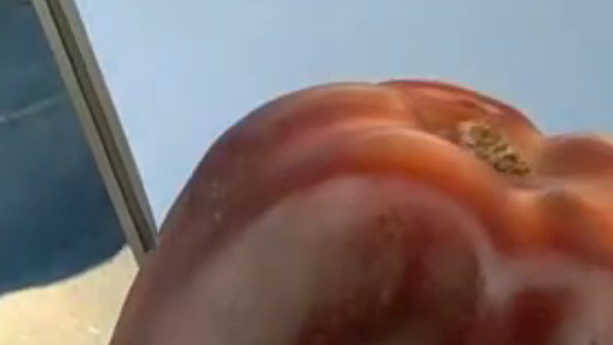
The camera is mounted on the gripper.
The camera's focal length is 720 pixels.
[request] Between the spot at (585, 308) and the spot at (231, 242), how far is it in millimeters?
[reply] 32 mm.
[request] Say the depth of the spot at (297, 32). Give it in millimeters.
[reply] 228 mm.
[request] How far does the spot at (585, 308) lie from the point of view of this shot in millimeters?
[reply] 63 mm.
